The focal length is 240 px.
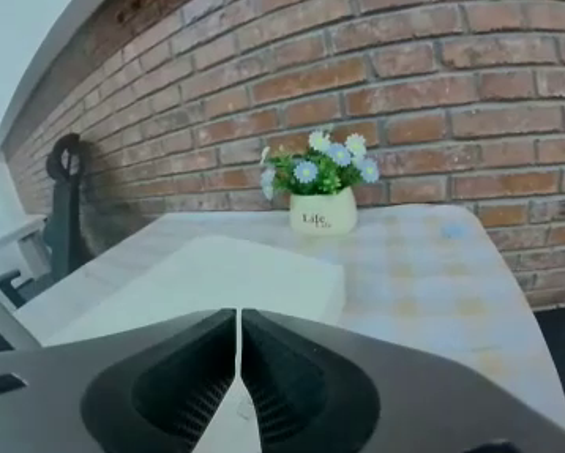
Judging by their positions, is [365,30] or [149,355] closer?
[149,355]

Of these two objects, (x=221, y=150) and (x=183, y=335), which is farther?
(x=221, y=150)

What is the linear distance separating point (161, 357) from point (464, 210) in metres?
0.504

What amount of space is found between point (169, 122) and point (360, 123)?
0.469 metres

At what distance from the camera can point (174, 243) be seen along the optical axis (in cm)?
52.1

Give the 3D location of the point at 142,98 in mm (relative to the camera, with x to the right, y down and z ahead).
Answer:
(-385, -353, 535)

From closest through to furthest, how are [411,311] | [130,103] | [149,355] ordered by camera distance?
1. [149,355]
2. [411,311]
3. [130,103]

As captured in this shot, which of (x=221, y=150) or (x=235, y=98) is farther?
(x=221, y=150)

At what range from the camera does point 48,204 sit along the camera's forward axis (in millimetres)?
1130

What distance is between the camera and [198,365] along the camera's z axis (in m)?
0.081

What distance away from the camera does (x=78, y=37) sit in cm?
48.0

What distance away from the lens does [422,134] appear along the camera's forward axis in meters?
0.390

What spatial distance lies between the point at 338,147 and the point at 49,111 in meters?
1.290

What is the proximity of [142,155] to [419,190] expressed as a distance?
2.396ft

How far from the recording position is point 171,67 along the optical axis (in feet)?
1.530

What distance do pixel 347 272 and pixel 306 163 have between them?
176 mm

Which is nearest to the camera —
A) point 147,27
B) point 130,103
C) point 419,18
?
point 419,18

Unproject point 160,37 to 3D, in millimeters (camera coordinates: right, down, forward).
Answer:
(-293, -469, 433)

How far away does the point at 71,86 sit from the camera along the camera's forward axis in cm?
60.2

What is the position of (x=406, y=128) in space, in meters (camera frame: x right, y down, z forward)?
(0.228, -0.169, 0.394)

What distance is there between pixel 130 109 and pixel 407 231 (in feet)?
2.522

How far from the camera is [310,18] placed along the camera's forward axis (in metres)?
0.343

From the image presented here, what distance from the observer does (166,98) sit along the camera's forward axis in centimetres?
51.3
